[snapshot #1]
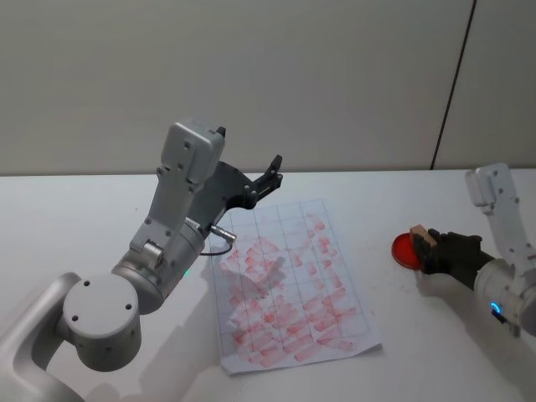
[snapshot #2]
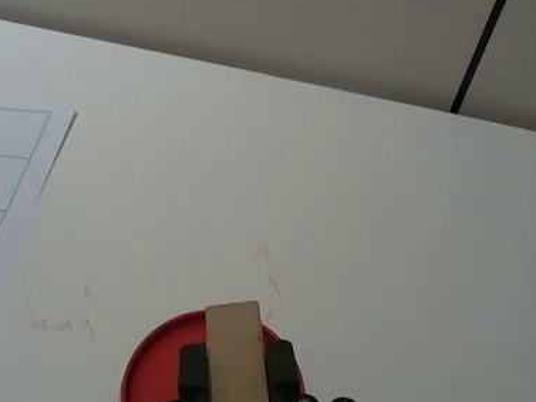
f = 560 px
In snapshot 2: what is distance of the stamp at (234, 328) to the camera Approximately 166 mm
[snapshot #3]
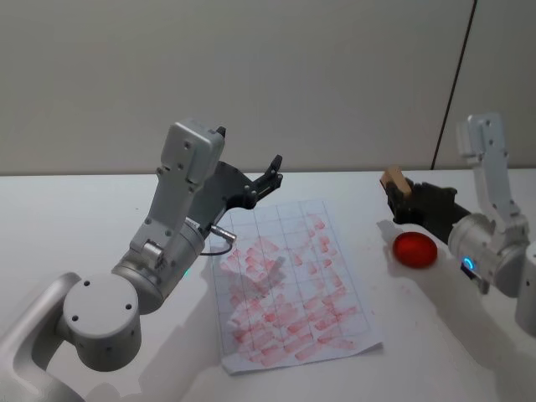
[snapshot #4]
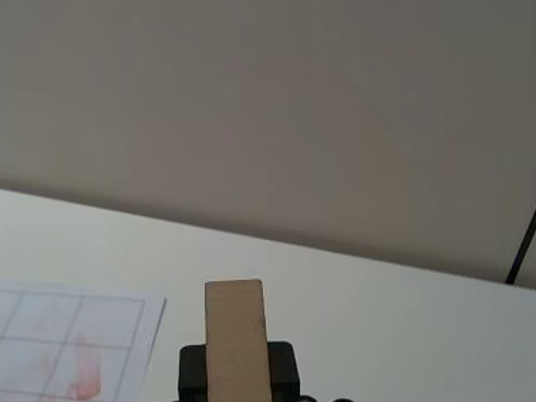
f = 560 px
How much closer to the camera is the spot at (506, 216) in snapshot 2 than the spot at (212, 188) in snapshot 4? 84 mm
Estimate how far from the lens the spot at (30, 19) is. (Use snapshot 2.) Approximately 335 mm
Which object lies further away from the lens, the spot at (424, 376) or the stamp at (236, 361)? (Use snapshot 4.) The spot at (424, 376)
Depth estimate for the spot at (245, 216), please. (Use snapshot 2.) Approximately 260 mm
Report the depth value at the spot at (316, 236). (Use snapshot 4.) Approximately 367 mm
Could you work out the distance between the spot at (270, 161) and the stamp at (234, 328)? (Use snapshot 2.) Approximately 131 mm
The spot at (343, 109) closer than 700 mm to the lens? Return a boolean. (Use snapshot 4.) True
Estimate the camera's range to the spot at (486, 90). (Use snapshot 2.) Approximately 320 mm
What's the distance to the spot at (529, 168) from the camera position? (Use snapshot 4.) Approximately 313 mm
